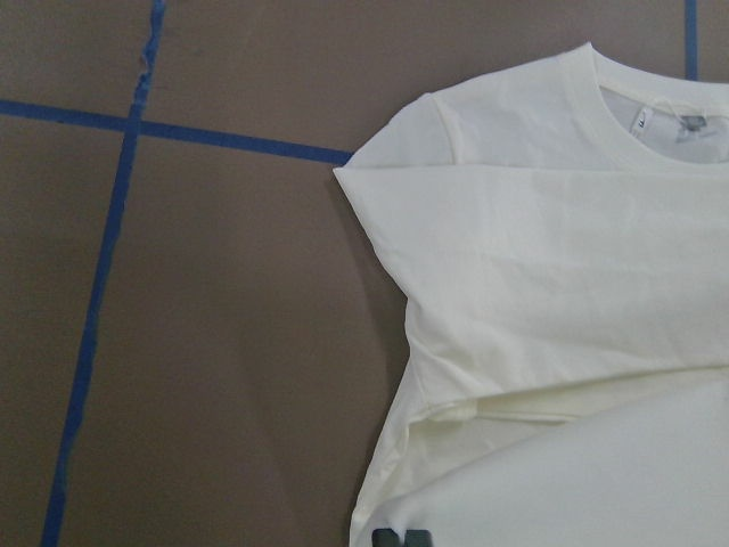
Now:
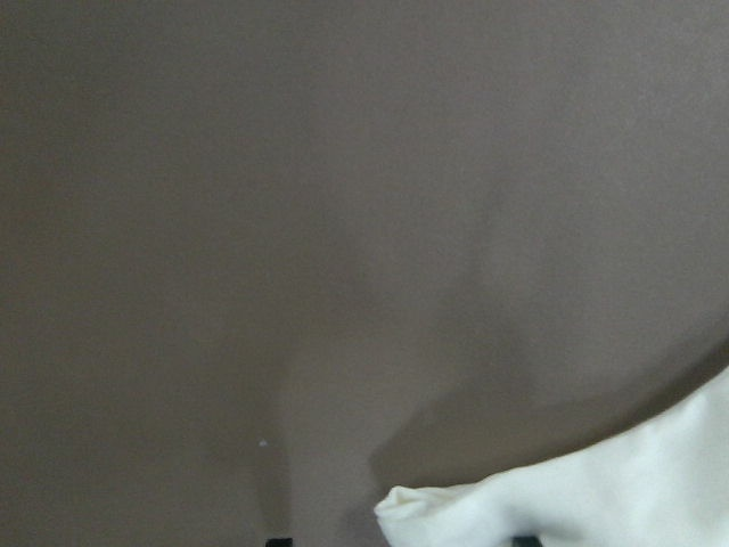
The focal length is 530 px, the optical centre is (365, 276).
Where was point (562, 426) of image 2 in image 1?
out of view
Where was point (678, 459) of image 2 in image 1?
out of view
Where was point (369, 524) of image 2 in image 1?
out of view
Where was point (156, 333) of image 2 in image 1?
out of view
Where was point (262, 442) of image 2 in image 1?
out of view
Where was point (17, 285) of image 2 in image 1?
out of view
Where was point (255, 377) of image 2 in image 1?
out of view
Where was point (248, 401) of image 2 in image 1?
out of view
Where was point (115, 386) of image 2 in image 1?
out of view
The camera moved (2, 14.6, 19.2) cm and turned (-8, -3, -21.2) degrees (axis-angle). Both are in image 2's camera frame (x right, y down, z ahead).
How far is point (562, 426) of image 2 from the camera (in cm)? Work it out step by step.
In image 1: out of view, so can't triangulate
Depth by eye ≈ 16.7 cm
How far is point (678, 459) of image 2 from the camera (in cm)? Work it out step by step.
In image 1: out of view, so can't triangulate
Depth by eye ≈ 16.3 cm
